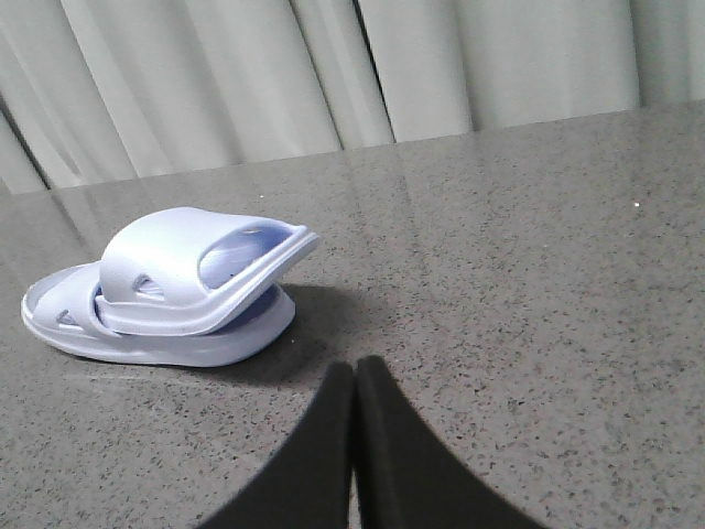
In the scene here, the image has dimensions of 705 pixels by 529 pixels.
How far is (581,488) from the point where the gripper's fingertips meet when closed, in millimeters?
145

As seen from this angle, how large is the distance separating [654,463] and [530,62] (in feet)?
1.49

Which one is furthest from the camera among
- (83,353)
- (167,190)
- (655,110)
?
(167,190)

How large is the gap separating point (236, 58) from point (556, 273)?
1.723ft

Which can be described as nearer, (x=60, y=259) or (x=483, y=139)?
(x=483, y=139)

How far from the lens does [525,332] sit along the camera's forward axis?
0.989ft

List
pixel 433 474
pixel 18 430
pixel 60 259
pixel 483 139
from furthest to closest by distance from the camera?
pixel 60 259 > pixel 483 139 > pixel 18 430 > pixel 433 474

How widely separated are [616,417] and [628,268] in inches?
4.67

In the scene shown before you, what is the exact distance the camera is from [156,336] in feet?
1.07

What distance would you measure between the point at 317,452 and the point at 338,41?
607 millimetres

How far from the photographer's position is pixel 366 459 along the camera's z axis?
86 millimetres

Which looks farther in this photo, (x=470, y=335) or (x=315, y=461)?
(x=470, y=335)

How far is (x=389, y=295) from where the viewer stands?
1.221ft

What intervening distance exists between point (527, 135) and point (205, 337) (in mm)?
393

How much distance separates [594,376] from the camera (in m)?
0.26

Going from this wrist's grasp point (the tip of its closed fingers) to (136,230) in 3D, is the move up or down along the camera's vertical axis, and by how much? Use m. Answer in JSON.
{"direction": "up", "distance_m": 0.045}

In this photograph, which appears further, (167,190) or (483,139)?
(167,190)

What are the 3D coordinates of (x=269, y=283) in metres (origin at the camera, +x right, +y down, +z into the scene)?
(-0.045, 0.016, 0.280)

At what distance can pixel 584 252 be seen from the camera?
35.2 centimetres

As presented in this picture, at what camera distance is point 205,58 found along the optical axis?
2.372 feet

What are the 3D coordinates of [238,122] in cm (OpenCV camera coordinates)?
(-16.4, -18.1, 75.2)

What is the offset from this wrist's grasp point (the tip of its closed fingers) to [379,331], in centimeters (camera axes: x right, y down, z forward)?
(1.4, 1.7, 22.3)

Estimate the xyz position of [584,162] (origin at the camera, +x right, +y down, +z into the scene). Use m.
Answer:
(0.196, -0.078, 0.468)

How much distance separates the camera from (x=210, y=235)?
12.26 inches

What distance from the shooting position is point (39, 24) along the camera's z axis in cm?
77.2

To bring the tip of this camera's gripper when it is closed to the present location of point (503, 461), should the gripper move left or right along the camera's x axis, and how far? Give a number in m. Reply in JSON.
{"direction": "right", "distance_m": 0.063}

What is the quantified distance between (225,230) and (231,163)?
496 mm
